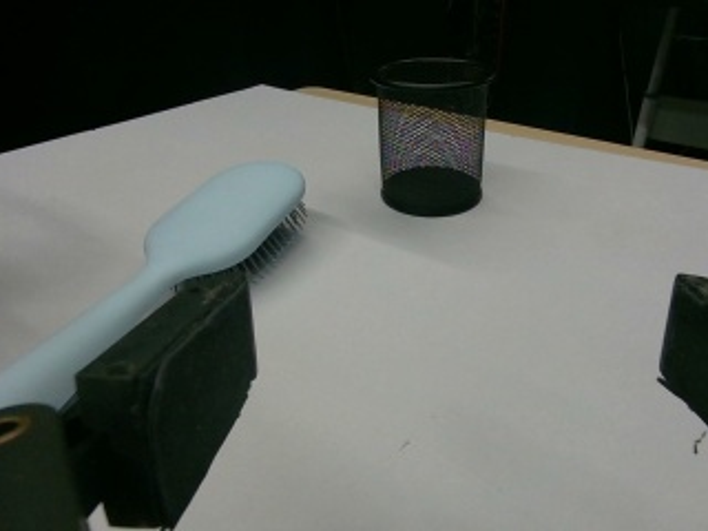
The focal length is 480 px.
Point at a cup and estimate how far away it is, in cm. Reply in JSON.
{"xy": [430, 87], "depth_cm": 30.7}
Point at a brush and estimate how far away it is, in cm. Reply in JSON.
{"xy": [228, 228], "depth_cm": 27.8}
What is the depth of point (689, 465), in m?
0.194
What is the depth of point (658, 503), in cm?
18.1
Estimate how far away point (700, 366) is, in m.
0.081
